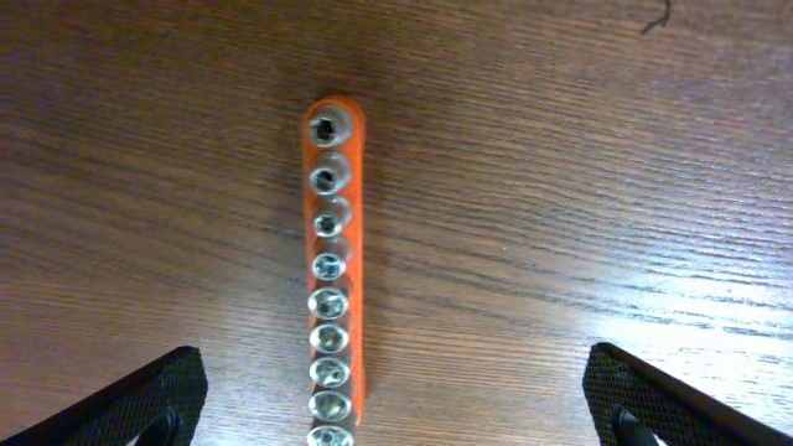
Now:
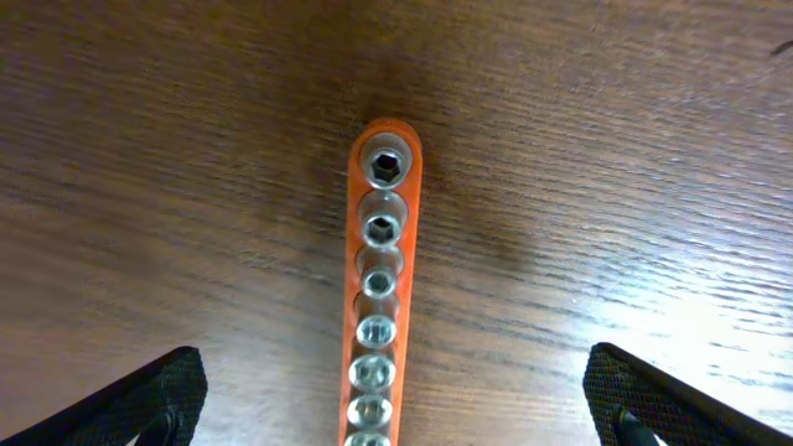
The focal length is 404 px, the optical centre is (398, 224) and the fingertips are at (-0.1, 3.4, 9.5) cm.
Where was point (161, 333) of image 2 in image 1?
[164, 284]
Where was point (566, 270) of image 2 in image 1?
[495, 222]
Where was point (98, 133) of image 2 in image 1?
[107, 115]
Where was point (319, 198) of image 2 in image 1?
[285, 164]
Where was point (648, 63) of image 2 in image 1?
[543, 43]
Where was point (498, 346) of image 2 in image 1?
[444, 291]
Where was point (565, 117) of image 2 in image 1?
[479, 89]
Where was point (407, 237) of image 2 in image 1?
[352, 190]
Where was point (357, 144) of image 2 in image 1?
[307, 114]
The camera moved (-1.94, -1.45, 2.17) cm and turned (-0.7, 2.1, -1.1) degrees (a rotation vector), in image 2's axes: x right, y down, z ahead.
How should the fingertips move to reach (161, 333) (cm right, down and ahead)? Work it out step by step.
Match in image 1: (164, 284)
Lens distortion: small
Corrected for the turn = (164, 284) rotated by (0.7, -2.1, 1.1) degrees = (143, 276)
Shift in y = 276 - 333 = -57 px
Pixels from centre = 276 - 224 = 52 px
Depth = (focal length * move down - pixels from centre * move ahead) / shift = (404 * (-1.45) - 52 * 2.17) / (-57) = (-585.8 - 112.84) / (-57) = -698.64 / (-57) = 12.3 cm
Right of the camera = (x - centre x) * depth / focal length = (161 - 398) * 12.3 / 404 = -7.2 cm
Down from the camera = (y - centre y) * depth / focal length = (333 - 224) * 12.3 / 404 = 3.3 cm
Offset = (right, down, depth) - fingertips = (-7.2, 3.3, 12.3) - (-0.1, 3.4, 9.5) = (-7.1, -0.1, 2.8) cm
If I closed now, would that point be between the fingertips? no
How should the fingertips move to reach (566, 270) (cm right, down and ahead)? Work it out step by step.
Match in image 1: (495, 222)
Lens distortion: small
Corrected for the turn = (495, 222) rotated by (0.7, -2.1, 1.1) degrees = (480, 219)
Shift in x = 480 - 566 = -86 px
Pixels from centre = 480 - 398 = 82 px
Depth = (focal length * move right - pixels from centre * move ahead) / shift = (404 * (-1.94) - 82 * 2.17) / (-86) = (-783.76 - 177.94) / (-86) = -961.7 / (-86) = 11.2 cm
Right of the camera = (x - centre x) * depth / focal length = (566 - 398) * 11.2 / 404 = 4.7 cm
Down from the camera = (y - centre y) * depth / focal length = (270 - 224) * 11.2 / 404 = 1.3 cm
Offset = (right, down, depth) - fingertips = (4.7, 1.3, 11.2) - (-0.1, 3.4, 9.5) = (4.8, -2.1, 1.7) cm
If I closed now, would that point be between the fingertips? no
